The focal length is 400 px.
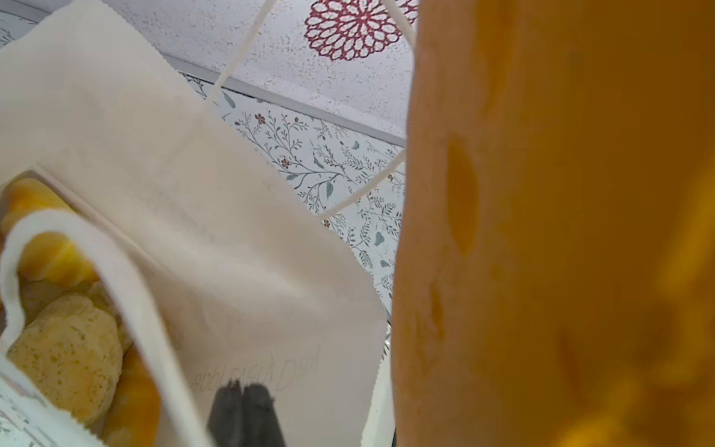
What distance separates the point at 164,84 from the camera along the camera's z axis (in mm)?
180

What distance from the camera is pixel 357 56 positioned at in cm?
65.5

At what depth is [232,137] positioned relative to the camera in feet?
0.640

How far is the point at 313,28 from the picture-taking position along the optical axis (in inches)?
22.59

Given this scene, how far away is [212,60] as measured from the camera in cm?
55.7

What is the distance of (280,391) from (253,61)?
499 millimetres

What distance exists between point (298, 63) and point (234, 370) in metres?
0.489

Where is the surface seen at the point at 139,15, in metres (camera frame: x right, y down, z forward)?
(-0.277, -0.250, 0.446)

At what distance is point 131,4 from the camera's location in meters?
0.429

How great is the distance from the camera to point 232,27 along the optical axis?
1.698ft

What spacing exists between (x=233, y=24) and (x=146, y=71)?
0.394m

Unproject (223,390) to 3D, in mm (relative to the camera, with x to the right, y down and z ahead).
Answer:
(-31, 36, 91)

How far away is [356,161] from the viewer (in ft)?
2.451

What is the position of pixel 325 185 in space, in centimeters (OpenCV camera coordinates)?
(-5.7, -5.7, 65.9)

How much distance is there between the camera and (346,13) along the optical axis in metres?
0.566

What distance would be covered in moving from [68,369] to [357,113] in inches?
26.00
